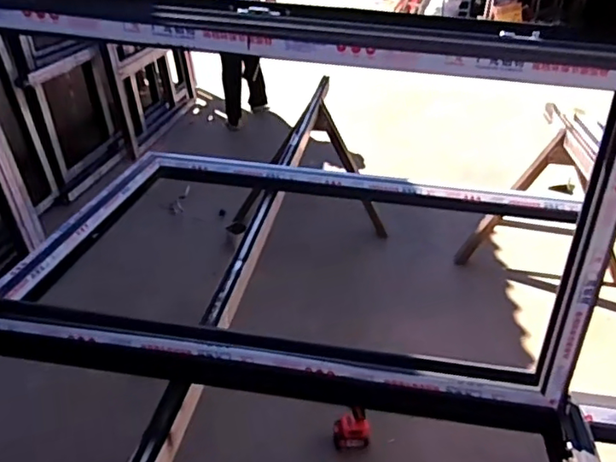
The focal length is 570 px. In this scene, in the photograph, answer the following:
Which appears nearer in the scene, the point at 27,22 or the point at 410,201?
the point at 27,22

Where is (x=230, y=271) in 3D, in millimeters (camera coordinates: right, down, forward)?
(-210, 108, 1585)

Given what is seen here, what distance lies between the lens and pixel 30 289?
4.685ft

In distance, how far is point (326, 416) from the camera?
7.056 feet

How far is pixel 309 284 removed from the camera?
8.669ft

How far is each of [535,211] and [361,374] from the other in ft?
3.959

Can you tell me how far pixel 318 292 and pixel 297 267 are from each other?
15.1cm

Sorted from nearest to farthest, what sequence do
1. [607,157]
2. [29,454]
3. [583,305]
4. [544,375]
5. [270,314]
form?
[607,157] < [583,305] < [544,375] < [29,454] < [270,314]

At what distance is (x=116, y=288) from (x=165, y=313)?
46.4 cm

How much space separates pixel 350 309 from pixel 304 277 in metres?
0.278

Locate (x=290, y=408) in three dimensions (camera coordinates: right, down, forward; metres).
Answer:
(-0.061, 0.646, 2.133)

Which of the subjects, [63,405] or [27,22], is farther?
[63,405]

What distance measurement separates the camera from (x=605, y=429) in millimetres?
1079

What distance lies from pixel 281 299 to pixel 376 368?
1.517m

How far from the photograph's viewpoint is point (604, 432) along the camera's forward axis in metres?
1.077

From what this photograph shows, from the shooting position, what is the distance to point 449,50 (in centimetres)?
79.0

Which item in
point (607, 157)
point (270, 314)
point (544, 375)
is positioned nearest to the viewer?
point (607, 157)

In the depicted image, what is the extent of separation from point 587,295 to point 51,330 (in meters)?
0.970

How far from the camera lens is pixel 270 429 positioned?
210.6 cm

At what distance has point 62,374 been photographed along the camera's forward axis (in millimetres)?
2050

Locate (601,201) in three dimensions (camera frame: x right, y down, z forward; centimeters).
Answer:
(43.4, -4.3, 82.5)

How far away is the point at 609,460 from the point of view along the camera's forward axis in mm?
2277
